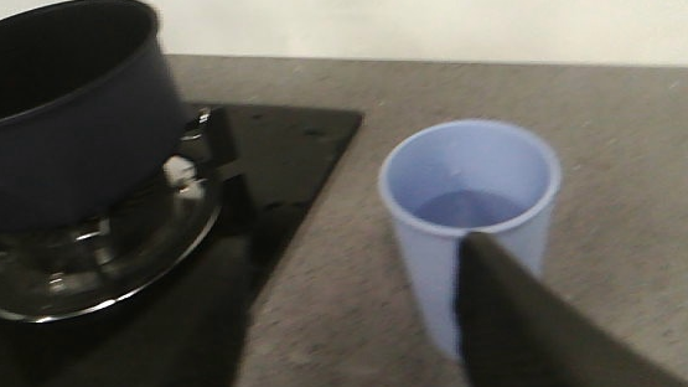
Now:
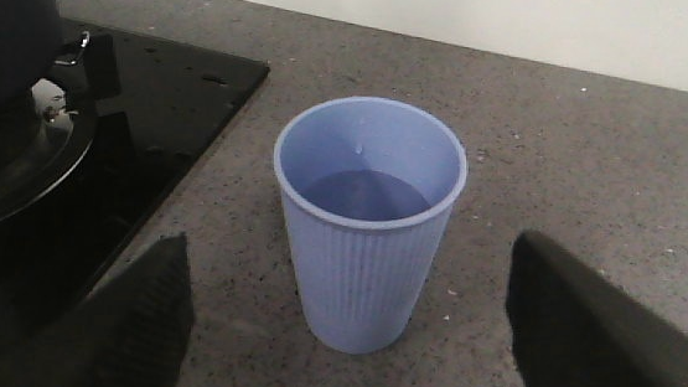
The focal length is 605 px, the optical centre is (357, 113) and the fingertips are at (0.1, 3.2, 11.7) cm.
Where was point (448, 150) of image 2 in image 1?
[537, 157]
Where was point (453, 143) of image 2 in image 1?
[540, 149]
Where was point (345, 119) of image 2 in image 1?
[438, 145]
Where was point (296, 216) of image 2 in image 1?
[409, 237]
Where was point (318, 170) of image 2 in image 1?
[422, 195]
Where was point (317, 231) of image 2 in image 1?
[430, 246]
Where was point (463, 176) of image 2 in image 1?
[555, 179]
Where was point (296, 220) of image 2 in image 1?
[409, 241]
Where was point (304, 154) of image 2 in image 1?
[407, 181]
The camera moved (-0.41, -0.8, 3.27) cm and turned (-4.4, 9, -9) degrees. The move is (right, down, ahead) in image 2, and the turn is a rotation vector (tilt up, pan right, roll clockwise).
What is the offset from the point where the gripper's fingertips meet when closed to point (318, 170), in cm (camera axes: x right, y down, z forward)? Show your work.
In image 1: (422, 195)
Lens distortion: small
With the camera's turn undone = (422, 195) rotated by (4.4, -9, 9) degrees = (317, 150)
Disparity in y = 150 - 170 = -20 px
Pixels from centre = 150 - 113 = 37 px
Depth = (focal length * move down - pixels from centre * move ahead) / disparity = (605 * (-0.8) - 37 * 3.27) / (-20) = (-484 - 120.99) / (-20) = -604.99 / (-20) = 30.2 cm
Right of the camera = (x - centre x) * depth / focal length = (318 - 357) * 30.2 / 605 = -1.9 cm
Down from the camera = (y - centre y) * depth / focal length = (170 - 113) * 30.2 / 605 = 2.8 cm
From the fingertips = (right, down, depth) - fingertips = (-1.9, 2.8, 30.2) - (0.1, 3.2, 11.7) = (-2.0, -0.4, 18.5) cm
Between the fingers? no
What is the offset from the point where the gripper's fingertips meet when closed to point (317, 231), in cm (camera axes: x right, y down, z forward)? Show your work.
In image 1: (430, 246)
Lens distortion: small
With the camera's turn undone = (430, 246) rotated by (4.4, -9, 9) degrees = (317, 200)
Disparity in y = 200 - 231 = -31 px
Pixels from centre = 200 - 113 = 87 px
Depth = (focal length * move down - pixels from centre * move ahead) / disparity = (605 * (-0.8) - 87 * 3.27) / (-31) = (-484 - 284.49) / (-31) = -768.49 / (-31) = 24.8 cm
Right of the camera = (x - centre x) * depth / focal length = (317 - 357) * 24.8 / 605 = -1.6 cm
Down from the camera = (y - centre y) * depth / focal length = (231 - 113) * 24.8 / 605 = 4.8 cm
From the fingertips = (right, down, depth) - fingertips = (-1.6, 4.8, 24.8) - (0.1, 3.2, 11.7) = (-1.7, 1.6, 13.1) cm
Between the fingers? no
